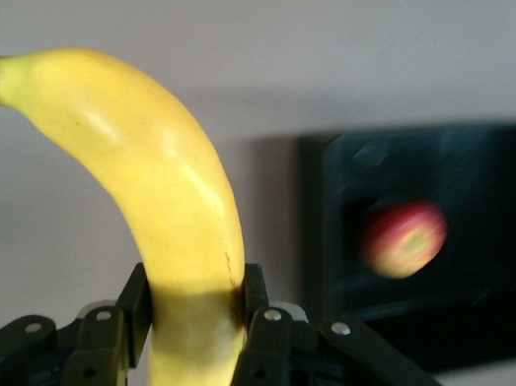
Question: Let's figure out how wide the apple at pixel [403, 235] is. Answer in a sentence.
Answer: The apple at pixel [403, 235] is roughly 67 mm across.

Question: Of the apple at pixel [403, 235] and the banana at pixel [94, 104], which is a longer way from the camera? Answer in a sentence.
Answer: Out of the apple at pixel [403, 235] and the banana at pixel [94, 104], the one further from the camera is the apple.

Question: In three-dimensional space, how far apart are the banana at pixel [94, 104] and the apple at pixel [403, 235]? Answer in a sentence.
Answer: The actual distance between the banana at pixel [94, 104] and the apple at pixel [403, 235] is close to 348 mm.

